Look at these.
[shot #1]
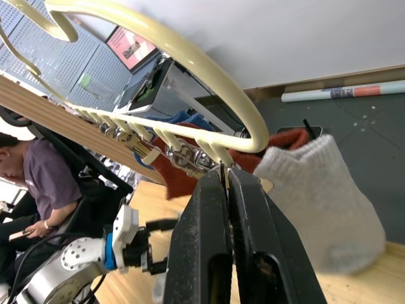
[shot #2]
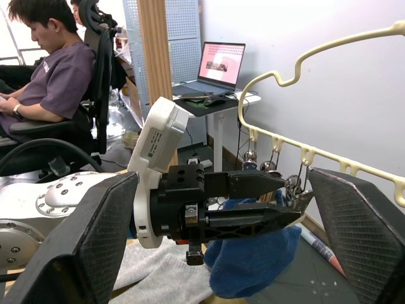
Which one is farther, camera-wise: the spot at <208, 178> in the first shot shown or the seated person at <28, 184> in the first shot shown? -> The seated person at <28, 184> in the first shot shown.
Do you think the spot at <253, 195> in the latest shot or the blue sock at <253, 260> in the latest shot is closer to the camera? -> The spot at <253, 195> in the latest shot.
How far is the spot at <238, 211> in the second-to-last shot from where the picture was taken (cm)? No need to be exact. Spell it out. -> Seven centimetres.
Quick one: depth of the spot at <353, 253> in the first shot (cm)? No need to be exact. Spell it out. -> Twenty-six centimetres.
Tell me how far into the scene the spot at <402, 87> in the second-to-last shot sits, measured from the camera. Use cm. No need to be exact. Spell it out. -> Ninety-two centimetres.
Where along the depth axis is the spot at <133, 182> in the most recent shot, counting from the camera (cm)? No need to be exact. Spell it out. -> Ten centimetres.
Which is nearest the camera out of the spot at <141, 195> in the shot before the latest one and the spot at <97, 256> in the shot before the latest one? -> The spot at <97, 256> in the shot before the latest one.
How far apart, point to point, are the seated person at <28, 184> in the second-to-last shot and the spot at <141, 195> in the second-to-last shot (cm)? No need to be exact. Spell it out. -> Eighty-five centimetres.
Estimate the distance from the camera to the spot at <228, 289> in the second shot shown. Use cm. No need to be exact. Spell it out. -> Twenty-eight centimetres.
